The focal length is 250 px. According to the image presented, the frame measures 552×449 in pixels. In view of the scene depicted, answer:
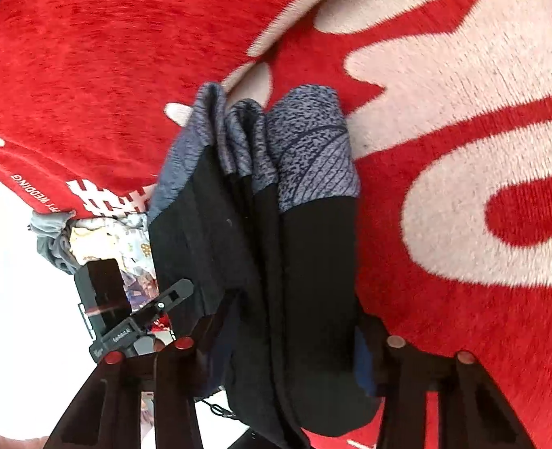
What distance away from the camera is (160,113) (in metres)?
0.219

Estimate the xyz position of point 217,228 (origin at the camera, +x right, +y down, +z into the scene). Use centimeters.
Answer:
(-2.8, 0.2, 11.7)

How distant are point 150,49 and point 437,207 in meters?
0.211

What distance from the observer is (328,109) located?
0.100 meters

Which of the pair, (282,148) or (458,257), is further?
(282,148)

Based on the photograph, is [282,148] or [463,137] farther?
[282,148]

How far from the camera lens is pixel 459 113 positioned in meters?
0.072

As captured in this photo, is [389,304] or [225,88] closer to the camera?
[389,304]

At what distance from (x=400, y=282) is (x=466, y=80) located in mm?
96

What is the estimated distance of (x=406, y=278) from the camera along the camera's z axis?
0.102 metres

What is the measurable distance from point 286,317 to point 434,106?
0.110 metres

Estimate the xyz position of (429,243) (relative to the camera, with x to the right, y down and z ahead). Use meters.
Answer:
(0.065, 0.008, 0.091)

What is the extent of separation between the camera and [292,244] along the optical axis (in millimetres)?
99

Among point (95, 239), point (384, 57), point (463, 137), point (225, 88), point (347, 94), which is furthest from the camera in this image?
point (95, 239)

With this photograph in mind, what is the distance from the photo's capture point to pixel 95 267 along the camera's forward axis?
247mm

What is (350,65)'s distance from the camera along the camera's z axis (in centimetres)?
11.2

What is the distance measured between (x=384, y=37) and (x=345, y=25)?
0.031 m

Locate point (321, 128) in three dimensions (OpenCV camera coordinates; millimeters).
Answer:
(19, -40, 98)

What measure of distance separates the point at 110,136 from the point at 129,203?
429mm

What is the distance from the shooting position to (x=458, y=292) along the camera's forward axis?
0.263ft

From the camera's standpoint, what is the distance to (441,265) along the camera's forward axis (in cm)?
8.7

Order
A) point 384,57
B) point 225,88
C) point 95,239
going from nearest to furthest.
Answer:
1. point 384,57
2. point 225,88
3. point 95,239

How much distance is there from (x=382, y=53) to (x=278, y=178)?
0.085m
